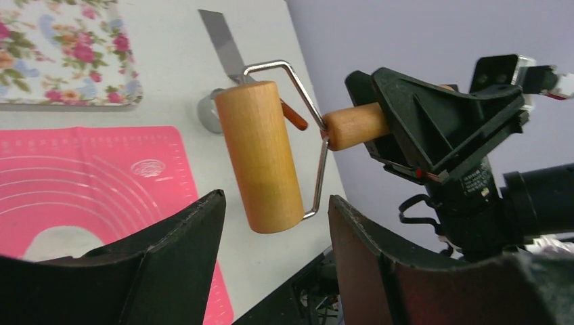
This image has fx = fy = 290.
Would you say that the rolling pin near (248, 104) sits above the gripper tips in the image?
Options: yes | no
yes
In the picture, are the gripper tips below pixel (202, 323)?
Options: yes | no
no
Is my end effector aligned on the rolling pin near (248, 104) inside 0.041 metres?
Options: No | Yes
Yes
